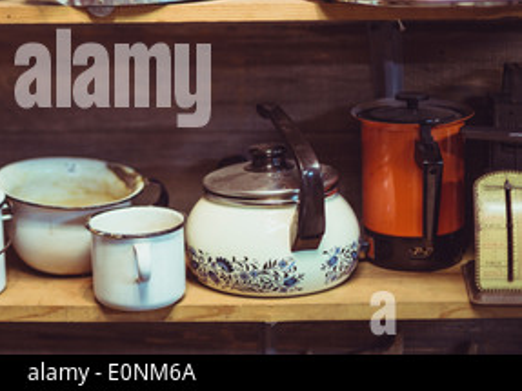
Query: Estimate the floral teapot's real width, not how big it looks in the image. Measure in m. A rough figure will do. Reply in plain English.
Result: About 0.2 meters.
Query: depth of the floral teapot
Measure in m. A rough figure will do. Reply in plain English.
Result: It's 1.7 meters away.
